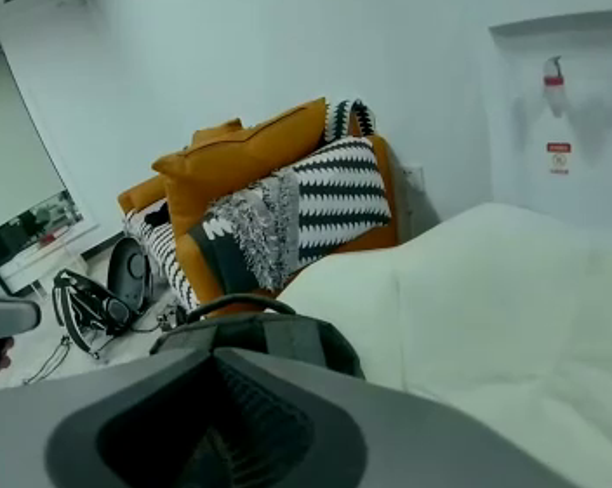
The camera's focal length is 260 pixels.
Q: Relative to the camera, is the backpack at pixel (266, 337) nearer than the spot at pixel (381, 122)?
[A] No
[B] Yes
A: [B]
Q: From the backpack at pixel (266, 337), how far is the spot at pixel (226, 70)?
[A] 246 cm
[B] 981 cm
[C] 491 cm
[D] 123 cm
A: [D]
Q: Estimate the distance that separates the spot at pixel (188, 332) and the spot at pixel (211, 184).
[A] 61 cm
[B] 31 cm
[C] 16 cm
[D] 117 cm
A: [B]
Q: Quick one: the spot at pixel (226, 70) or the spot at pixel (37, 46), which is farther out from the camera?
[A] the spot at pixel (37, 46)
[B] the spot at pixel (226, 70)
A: [A]
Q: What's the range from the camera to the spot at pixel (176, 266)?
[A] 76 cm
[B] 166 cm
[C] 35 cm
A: [A]
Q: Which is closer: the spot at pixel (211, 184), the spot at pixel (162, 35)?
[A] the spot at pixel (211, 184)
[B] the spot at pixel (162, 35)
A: [A]
